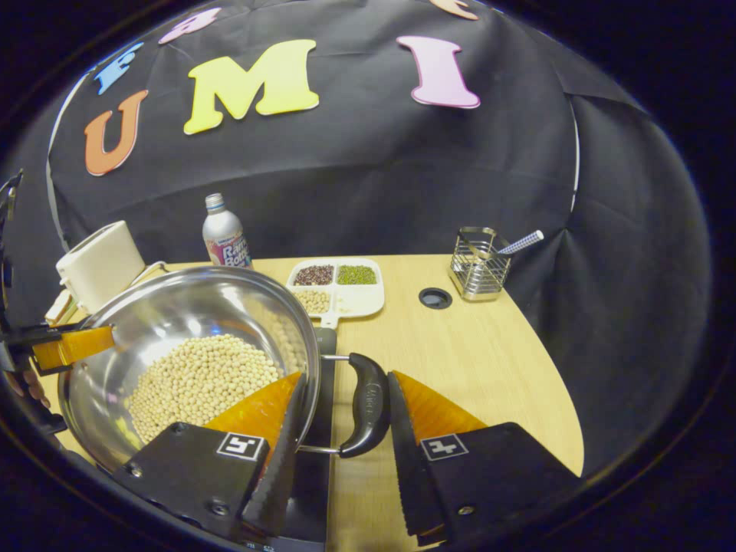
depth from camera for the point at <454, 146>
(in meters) ~0.485 m.
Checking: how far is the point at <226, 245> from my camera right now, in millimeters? ~327 mm.
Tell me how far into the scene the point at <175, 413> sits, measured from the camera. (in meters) ~0.130 m.
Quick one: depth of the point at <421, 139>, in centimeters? ~48.0 cm.
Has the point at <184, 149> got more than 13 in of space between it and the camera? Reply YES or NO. YES.
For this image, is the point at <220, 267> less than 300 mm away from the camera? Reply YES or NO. YES.
